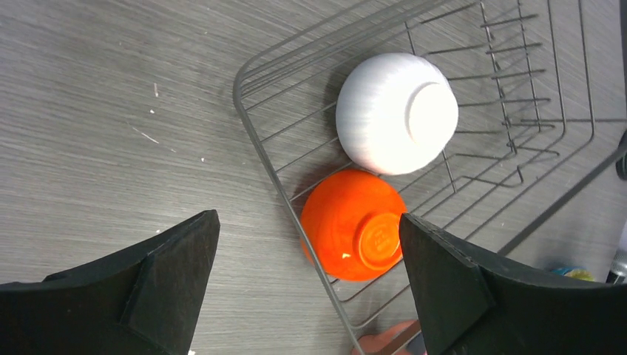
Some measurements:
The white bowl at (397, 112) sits 254 mm from the camera.
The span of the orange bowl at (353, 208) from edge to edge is 93 mm.
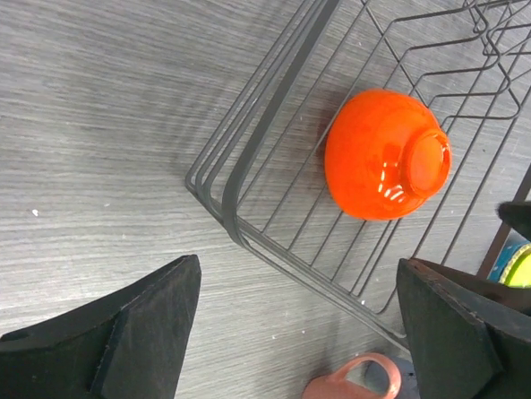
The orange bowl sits 280 mm from the camera.
